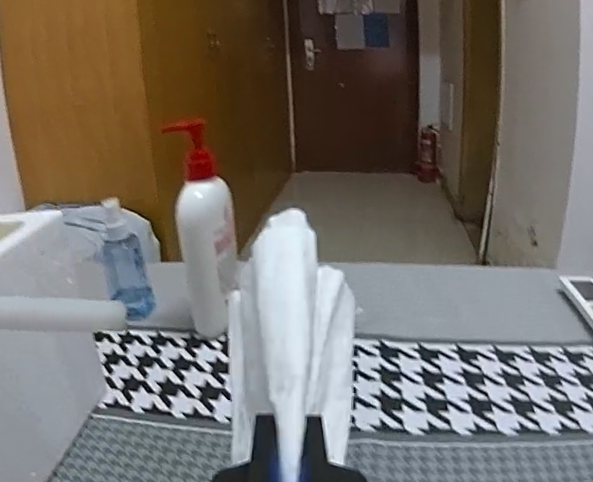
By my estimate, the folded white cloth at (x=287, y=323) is 126 millimeters from the camera.
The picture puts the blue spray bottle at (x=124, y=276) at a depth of 470 millimeters.
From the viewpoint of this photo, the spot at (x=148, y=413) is 344 millimeters away.
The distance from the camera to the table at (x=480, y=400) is 340 millimeters.
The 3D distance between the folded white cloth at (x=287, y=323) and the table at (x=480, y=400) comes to 279 millimeters.
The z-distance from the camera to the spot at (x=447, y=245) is 2514 millimeters.
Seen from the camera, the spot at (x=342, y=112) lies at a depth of 3818 millimeters.
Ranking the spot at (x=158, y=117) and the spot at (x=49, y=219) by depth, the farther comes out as the spot at (x=158, y=117).
